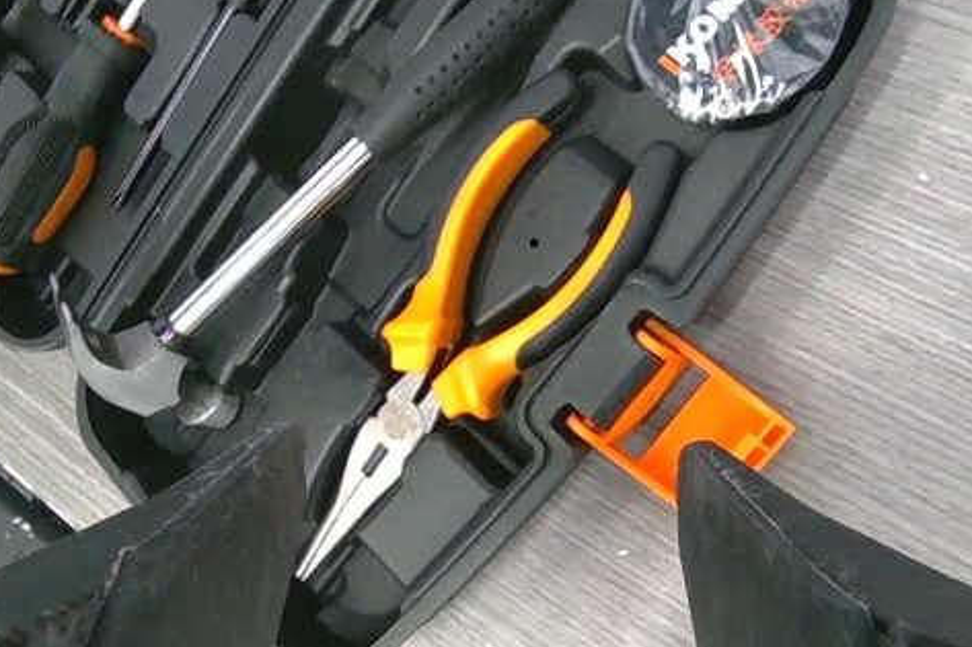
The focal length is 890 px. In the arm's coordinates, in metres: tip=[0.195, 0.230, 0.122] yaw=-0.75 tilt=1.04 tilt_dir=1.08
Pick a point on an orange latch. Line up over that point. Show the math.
Orange latch: at (726, 417)
Going straight down, the gripper lands at: (626, 454)
Gap right in the picture ≈ 0.023 m
Gap up in the picture ≈ 0.009 m
Picture right, in the arm's axes = (cos(yaw), sin(yaw)) = (cos(-0.75), sin(-0.75)) = (0.732, -0.682)
Picture up, in the arm's axes = (-sin(yaw), cos(yaw)) = (0.682, 0.732)
Move = gap right × picture right + gap up × picture up = 0.023 × (0.732, -0.682) + 0.009 × (0.682, 0.732) = (0.023, -0.009) m
Goal = tip + move = (0.195, 0.230) + (0.023, -0.009) = (0.218, 0.221) m
Length of the move = √(0.023² + (-0.009)²) = 0.025 m
Lined up before the move (within 0.02 m)? 0.025 ≥ 0.02, so no
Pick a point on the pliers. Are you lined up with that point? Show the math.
Pliers: at (453, 383)
Going straight down, the gripper lands at: (626, 454)
Gap right in the picture ≈ -0.047 m
Gap up in the picture ≈ 0.019 m
Picture right, in the arm's axes = (cos(yaw), sin(yaw)) = (cos(-0.75), sin(-0.75)) = (0.732, -0.682)
Picture up, in the arm's axes = (-sin(yaw), cos(yaw)) = (0.682, 0.732)
Move = gap right × picture right + gap up × picture up = -0.047 × (0.732, -0.682) + 0.019 × (0.682, 0.732) = (-0.021, 0.046) m
Goal = tip + move = (0.195, 0.230) + (-0.021, 0.046) = (0.174, 0.276) m
Length of the move = √((-0.021)² + 0.046²) = 0.051 m
Lined up (within 0.02 m)? 0.051 ≥ 0.02, so no
